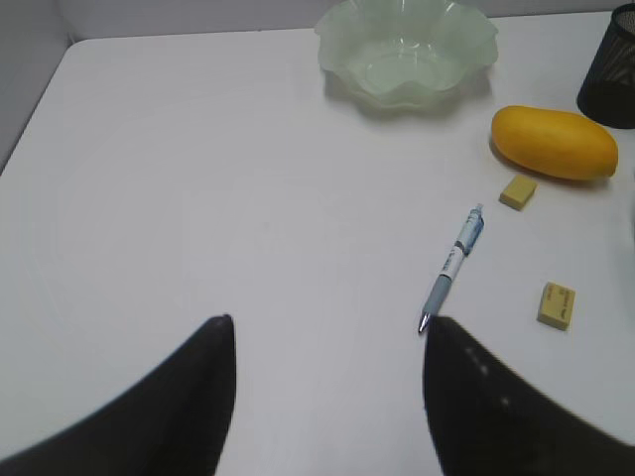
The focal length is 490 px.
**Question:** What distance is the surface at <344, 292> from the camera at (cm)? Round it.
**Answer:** 41 centimetres, roughly.

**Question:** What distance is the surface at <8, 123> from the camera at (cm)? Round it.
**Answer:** 54 centimetres, roughly.

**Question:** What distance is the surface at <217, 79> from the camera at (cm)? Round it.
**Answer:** 61 centimetres, roughly.

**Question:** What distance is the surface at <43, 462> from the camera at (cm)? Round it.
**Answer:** 6 centimetres, roughly.

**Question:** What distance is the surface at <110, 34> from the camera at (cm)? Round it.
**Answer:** 68 centimetres, roughly.

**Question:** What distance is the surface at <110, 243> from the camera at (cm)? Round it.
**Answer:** 45 centimetres, roughly.

